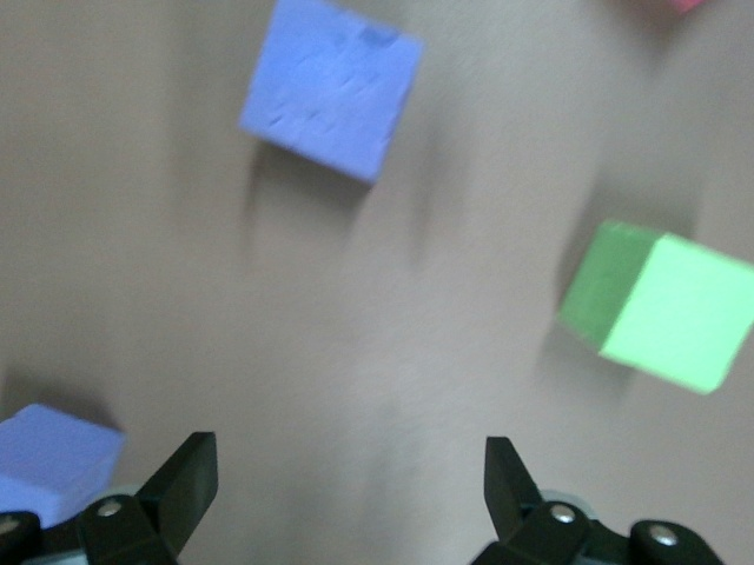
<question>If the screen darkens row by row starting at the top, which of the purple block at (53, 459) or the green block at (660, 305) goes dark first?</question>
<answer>the green block</answer>
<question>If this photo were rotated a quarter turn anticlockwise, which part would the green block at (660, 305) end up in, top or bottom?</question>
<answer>top</answer>
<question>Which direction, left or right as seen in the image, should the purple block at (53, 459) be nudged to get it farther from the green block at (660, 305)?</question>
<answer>left</answer>
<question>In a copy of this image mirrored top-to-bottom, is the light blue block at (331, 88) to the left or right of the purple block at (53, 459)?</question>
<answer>right</answer>
